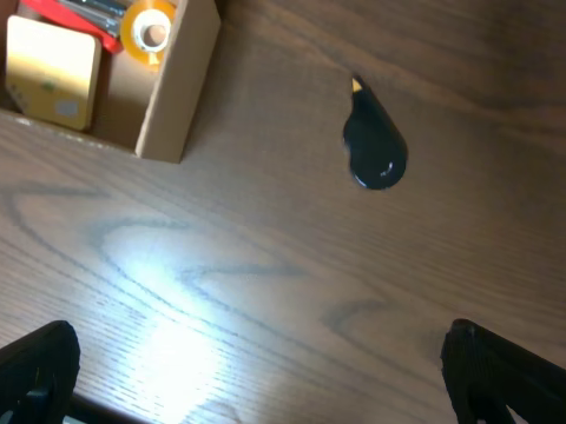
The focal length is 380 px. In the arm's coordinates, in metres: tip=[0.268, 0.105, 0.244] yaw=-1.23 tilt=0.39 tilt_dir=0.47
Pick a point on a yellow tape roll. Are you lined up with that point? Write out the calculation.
Yellow tape roll: at (155, 33)
Spot straight below the gripper: (270, 237)
Error right in the image ≈ -0.102 m
Error up in the image ≈ 0.178 m
Image right, in the arm's axes = (cos(yaw), sin(yaw)) = (cos(-1.23), sin(-1.23)) = (0.334, -0.942)
Image up, in the arm's axes = (-sin(yaw), cos(yaw)) = (0.942, 0.334)
Move = error right × image right + error up × image up = -0.102 × (0.334, -0.942) + 0.178 × (0.942, 0.334) = (0.134, 0.156) m
Goal = tip + move = (0.268, 0.105) + (0.134, 0.156) = (0.402, 0.261) m
Length of the move = √(0.134² + 0.156²) = 0.206 m
Lined up (within 0.02 m)? 0.206 ≥ 0.02, so no
